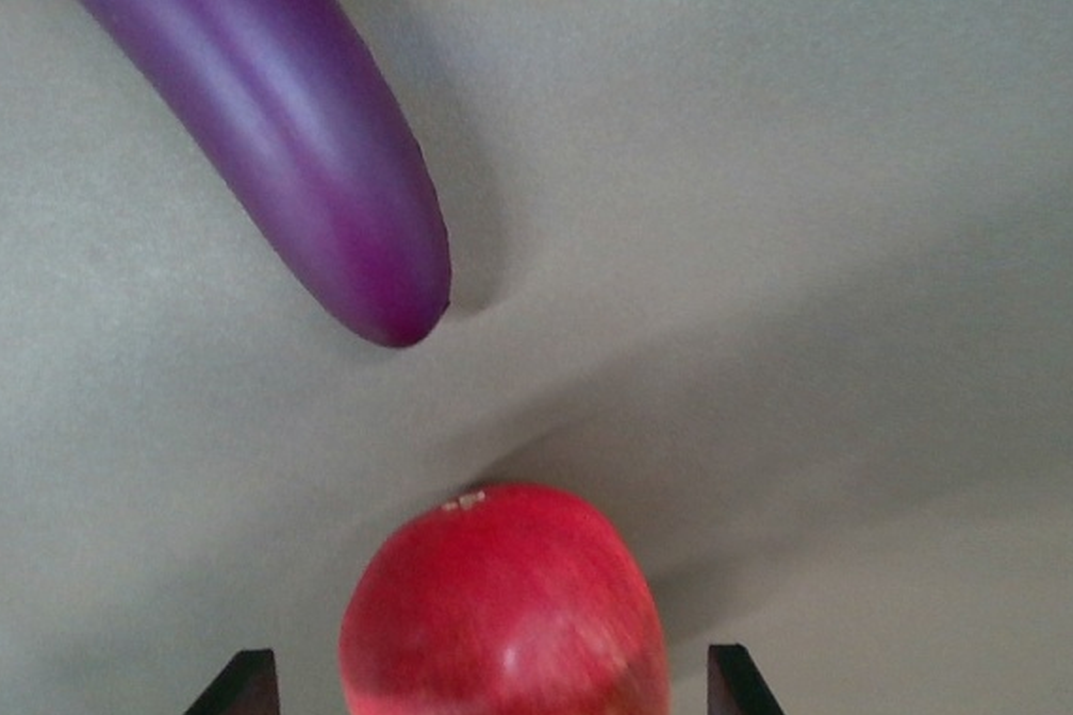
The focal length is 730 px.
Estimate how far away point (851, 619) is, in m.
0.213
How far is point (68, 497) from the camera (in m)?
0.202
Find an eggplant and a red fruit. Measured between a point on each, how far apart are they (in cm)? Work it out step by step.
Eggplant: at (232, 27), depth ≈ 12.3 cm
Red fruit: at (506, 659), depth ≈ 13.9 cm
Difference in the image plane ≈ 12.2 cm
Depth difference = 13.9 − 12.3 = 1.6 cm
Total distance = √(difference in the image plane² + depth difference²) = √(12.2² + 1.6²) = 12.3 cm
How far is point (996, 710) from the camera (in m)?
0.224
